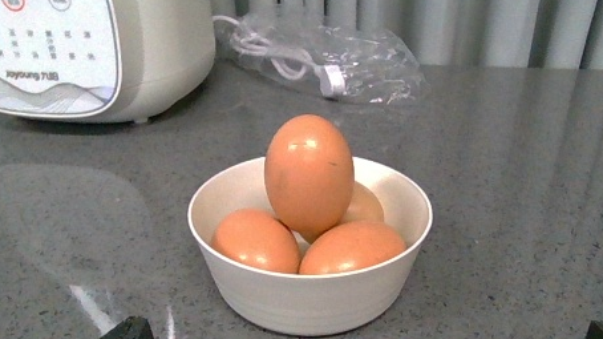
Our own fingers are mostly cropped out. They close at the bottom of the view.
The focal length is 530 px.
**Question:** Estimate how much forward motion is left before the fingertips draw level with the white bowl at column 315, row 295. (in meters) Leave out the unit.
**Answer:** 0.098

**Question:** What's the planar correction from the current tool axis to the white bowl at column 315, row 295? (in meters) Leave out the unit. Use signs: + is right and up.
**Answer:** (-0.008, -0.070)

